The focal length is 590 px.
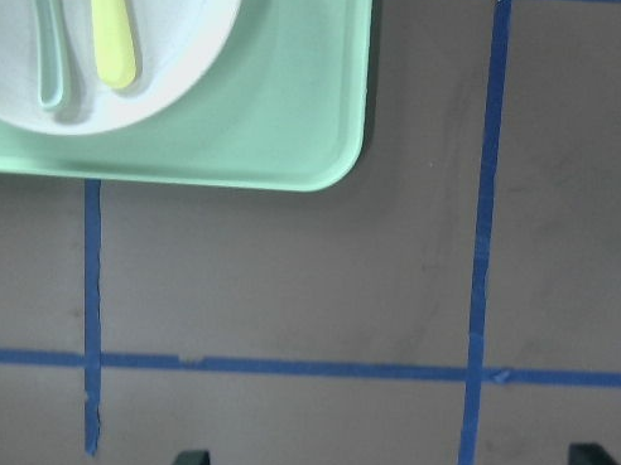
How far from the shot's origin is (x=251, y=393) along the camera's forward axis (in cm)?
37.1

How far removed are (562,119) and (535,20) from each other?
0.06m

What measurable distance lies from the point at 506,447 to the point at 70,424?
0.920 feet

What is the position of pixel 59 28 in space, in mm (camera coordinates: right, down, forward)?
(-144, -117, 348)

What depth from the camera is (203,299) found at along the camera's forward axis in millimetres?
366

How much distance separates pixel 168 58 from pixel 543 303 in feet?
0.89

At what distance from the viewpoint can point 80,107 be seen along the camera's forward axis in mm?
346

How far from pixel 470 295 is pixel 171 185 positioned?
196mm

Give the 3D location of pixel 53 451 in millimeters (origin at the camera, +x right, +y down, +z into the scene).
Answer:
(-164, 141, 379)

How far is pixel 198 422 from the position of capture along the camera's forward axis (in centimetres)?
37.4

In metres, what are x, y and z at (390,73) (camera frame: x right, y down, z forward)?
(0.048, -0.095, 0.350)

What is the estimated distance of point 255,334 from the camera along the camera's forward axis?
14.47 inches

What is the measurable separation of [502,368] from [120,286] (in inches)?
9.66

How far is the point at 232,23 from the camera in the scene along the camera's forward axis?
12.86 inches

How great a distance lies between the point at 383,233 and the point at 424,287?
1.70 inches

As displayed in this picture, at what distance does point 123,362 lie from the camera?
0.37m

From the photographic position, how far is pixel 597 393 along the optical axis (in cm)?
36.5

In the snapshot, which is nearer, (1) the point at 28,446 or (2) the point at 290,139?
(2) the point at 290,139

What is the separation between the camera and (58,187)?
1.187ft

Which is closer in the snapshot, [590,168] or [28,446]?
[590,168]
